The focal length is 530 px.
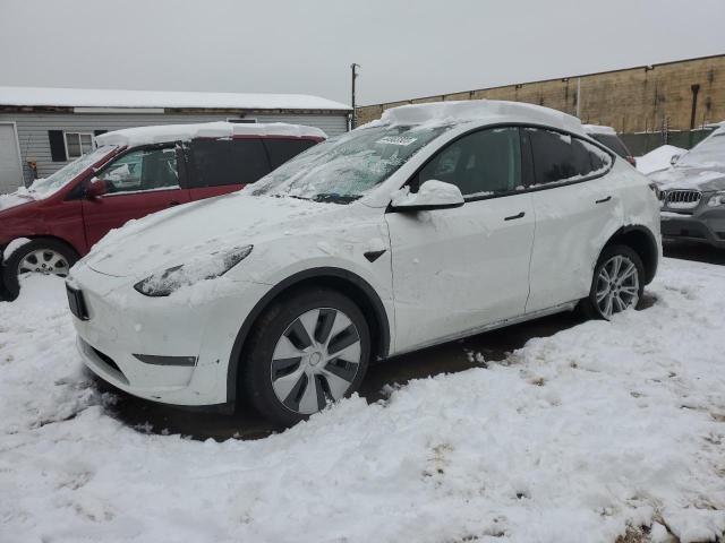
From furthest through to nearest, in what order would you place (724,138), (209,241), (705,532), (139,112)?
(139,112) → (724,138) → (209,241) → (705,532)

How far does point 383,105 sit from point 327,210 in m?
41.4

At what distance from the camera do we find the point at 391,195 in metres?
3.09

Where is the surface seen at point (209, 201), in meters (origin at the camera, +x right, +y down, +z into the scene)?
(-1.10, -0.50, 3.82)

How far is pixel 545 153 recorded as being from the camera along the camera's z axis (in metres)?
3.85

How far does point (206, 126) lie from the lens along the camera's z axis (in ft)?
21.6

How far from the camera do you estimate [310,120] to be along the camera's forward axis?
70.4 feet

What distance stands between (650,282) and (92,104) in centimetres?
1873

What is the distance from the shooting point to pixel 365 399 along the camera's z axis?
2.96m

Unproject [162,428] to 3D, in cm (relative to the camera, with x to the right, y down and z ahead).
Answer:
(-109, 86, 291)

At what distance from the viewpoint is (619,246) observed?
426cm

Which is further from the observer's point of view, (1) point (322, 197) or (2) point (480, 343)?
(2) point (480, 343)

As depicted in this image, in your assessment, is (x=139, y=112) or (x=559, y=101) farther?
(x=559, y=101)

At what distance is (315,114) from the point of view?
70.2 ft

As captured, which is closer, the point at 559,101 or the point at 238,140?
the point at 238,140

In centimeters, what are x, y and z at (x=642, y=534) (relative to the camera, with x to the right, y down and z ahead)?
(107, 100, 203)

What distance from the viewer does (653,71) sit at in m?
30.3

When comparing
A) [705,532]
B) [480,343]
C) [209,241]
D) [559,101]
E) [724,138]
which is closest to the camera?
[705,532]

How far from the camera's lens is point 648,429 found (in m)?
2.64

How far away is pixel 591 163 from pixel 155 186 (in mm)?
4706

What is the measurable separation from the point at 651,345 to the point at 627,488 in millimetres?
1761

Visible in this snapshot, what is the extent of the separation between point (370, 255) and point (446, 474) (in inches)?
47.1

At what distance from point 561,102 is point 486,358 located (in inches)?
1376
